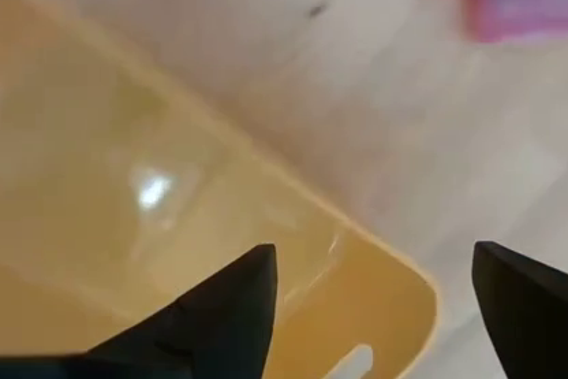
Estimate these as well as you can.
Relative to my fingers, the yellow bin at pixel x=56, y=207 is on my left.
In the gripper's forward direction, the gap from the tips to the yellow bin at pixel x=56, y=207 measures 8.6 centimetres.
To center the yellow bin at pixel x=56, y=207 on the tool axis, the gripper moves 13.5 centimetres left and 2.4 centimetres down.
